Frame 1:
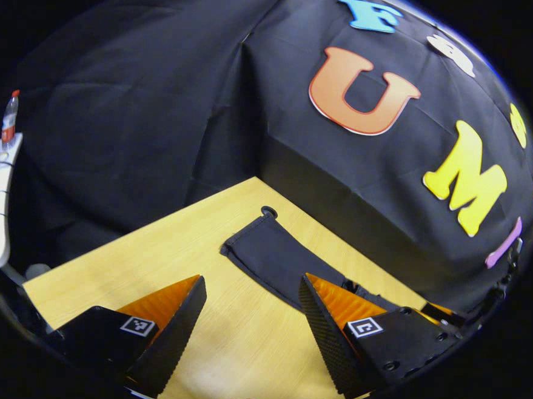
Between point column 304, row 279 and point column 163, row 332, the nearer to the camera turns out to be point column 163, row 332.
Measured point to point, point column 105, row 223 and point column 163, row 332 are 890 mm apart.
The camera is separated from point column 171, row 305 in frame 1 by 87 mm.
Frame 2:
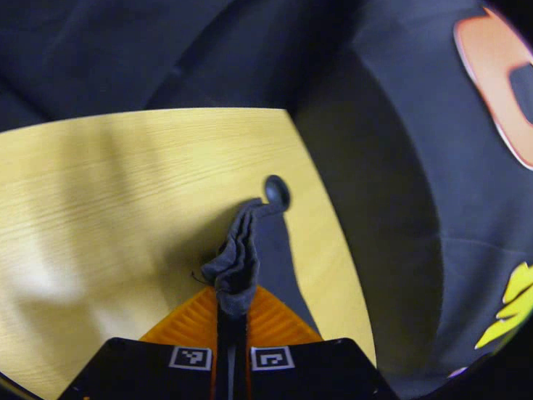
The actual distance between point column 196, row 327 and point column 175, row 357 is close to 31 mm.
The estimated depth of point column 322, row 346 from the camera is 68 mm.
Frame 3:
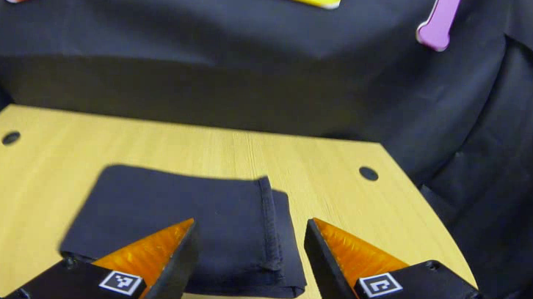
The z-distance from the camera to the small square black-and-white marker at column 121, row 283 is 56 mm.
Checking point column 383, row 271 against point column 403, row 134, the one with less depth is point column 383, row 271.
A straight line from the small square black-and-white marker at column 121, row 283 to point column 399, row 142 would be 610 mm long.
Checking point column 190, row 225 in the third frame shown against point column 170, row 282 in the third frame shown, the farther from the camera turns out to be point column 190, row 225 in the third frame shown.
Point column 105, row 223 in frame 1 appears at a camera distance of 644 mm.
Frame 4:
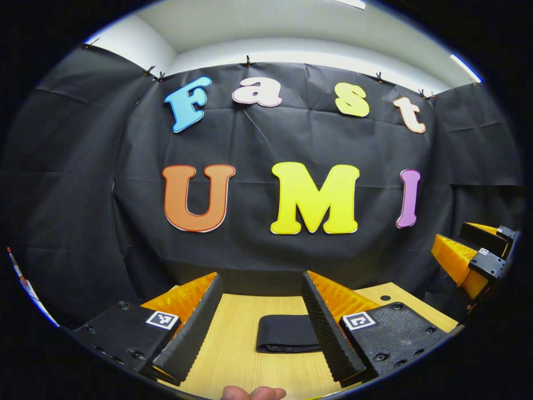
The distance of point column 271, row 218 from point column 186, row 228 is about 275 mm.
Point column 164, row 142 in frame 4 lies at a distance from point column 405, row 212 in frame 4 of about 934 mm.
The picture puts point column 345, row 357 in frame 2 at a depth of 60 mm.
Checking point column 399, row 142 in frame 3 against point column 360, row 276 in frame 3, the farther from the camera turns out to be point column 399, row 142 in frame 3.
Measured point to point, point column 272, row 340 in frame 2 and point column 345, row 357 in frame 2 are 35 mm apart.
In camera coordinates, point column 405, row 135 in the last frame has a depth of 532 mm.
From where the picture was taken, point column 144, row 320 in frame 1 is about 61 mm away.
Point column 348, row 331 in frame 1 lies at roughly 63 mm from the camera.
